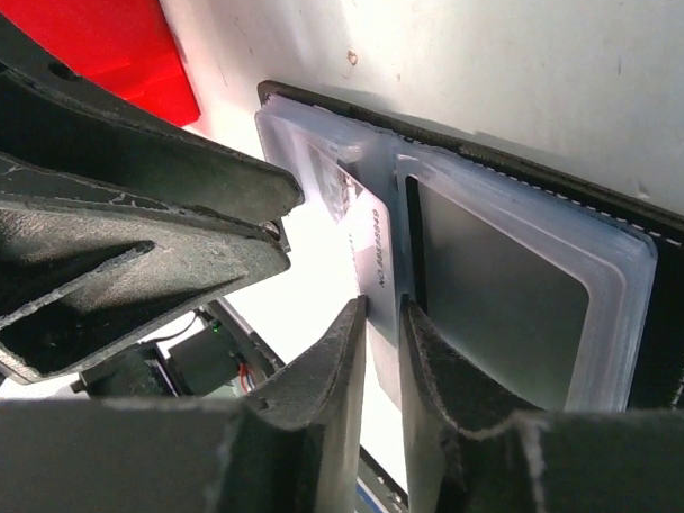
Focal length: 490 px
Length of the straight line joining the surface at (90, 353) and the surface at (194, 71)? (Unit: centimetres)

15.2 centimetres

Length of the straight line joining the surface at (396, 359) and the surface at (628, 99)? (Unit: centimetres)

11.0 centimetres

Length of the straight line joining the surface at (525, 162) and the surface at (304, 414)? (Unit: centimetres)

6.2 centimetres

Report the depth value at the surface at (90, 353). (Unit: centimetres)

14.8 centimetres

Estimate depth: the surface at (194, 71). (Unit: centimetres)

24.2 centimetres

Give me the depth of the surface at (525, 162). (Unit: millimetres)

92 millimetres

